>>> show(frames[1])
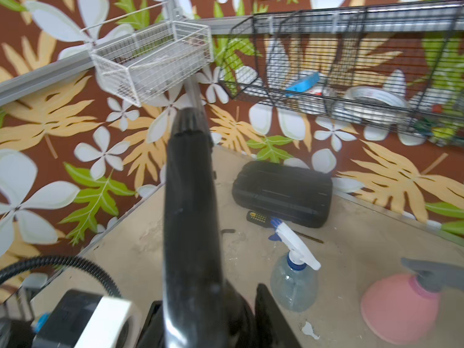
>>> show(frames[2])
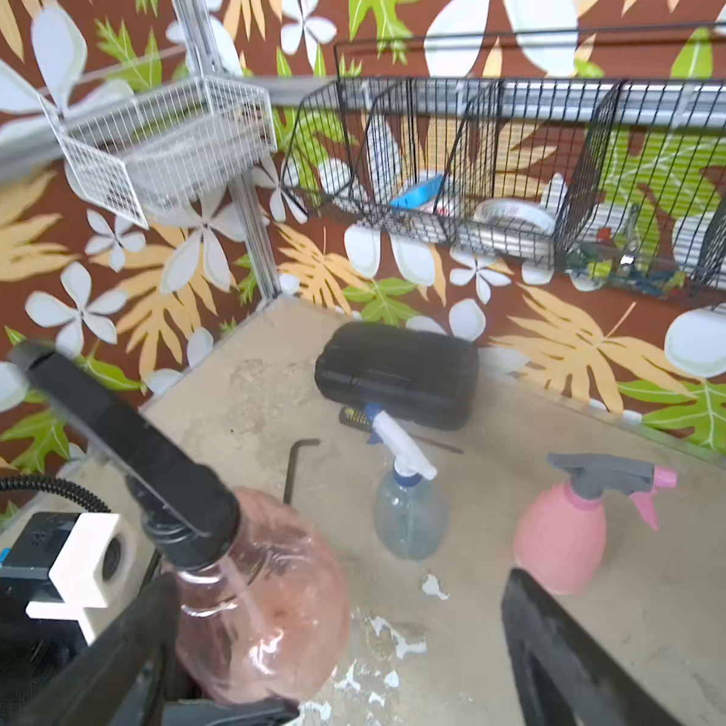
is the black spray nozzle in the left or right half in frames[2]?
Left.
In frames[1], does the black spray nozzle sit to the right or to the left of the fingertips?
Right.
